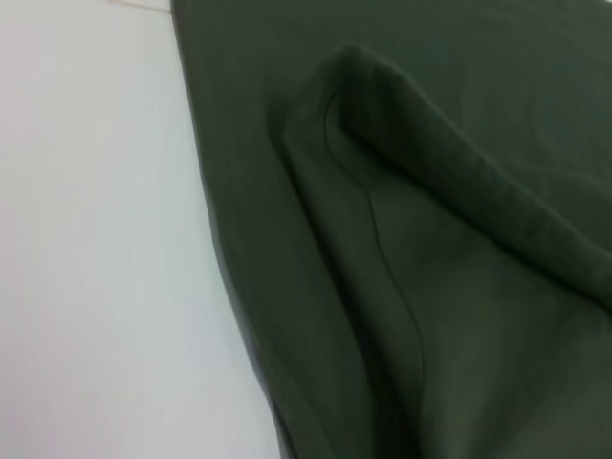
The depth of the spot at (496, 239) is 295 millimeters.
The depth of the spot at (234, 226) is 238 millimeters.
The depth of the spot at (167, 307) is 208 millimeters.
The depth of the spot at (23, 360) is 180 millimeters.
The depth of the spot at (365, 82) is 281 millimeters.
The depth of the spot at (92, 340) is 191 millimeters.
